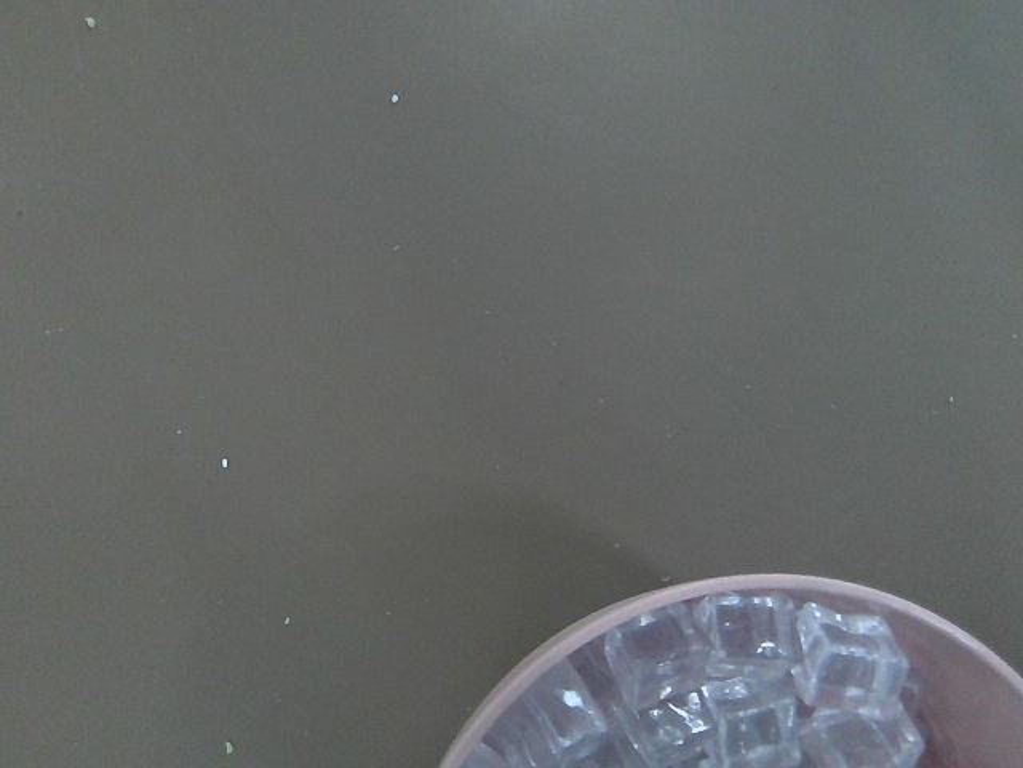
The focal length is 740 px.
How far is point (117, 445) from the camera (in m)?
0.268
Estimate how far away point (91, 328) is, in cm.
27.1
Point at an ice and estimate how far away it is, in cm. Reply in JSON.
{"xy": [854, 668], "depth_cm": 20.2}
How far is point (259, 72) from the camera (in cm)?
28.9
